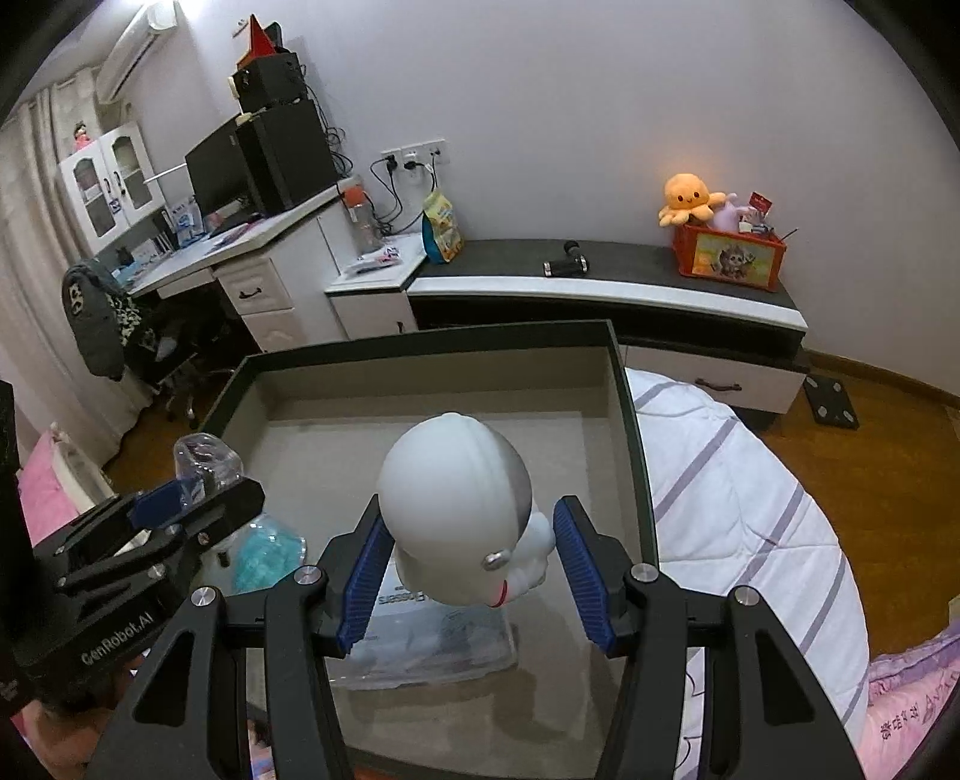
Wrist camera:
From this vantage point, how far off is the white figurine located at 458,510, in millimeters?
87 millimeters.

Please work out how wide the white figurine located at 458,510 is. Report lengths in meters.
0.040 meters.

